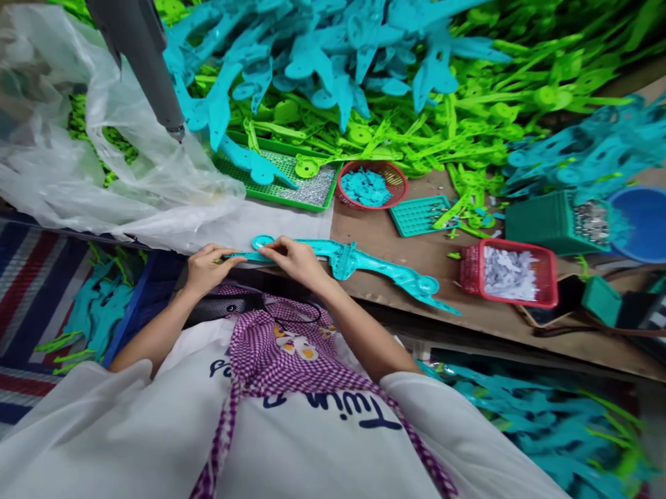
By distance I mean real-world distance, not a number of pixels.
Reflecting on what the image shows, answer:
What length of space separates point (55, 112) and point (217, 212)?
0.300m

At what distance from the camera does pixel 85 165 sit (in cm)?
21.9

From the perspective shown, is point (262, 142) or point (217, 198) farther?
point (262, 142)

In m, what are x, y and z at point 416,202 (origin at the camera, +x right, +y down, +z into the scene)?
(0.158, -0.128, 0.539)

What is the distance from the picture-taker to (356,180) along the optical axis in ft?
1.609

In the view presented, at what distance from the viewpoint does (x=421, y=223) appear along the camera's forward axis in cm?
53.2

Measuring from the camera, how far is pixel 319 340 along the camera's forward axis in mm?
496

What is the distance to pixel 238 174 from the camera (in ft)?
1.311

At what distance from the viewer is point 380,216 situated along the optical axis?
0.509m

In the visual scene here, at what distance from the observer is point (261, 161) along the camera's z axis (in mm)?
369

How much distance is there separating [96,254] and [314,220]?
1.028m

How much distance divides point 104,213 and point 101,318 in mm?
853

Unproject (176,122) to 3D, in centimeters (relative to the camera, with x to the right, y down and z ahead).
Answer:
(-19.3, -21.7, 23.2)

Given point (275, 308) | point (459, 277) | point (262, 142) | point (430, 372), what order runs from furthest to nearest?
point (430, 372) → point (459, 277) → point (275, 308) → point (262, 142)

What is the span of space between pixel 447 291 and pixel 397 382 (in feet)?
0.911

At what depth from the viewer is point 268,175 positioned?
0.378 metres

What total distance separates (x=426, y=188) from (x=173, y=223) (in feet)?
1.711

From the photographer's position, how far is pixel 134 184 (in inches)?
8.73

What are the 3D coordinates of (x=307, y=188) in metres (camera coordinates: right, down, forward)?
(-0.052, -0.159, 0.443)

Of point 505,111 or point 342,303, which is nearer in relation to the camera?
point 342,303

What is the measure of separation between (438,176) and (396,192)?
0.128 m

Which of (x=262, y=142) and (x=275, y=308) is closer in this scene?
(x=262, y=142)

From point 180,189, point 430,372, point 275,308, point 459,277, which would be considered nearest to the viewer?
point 180,189
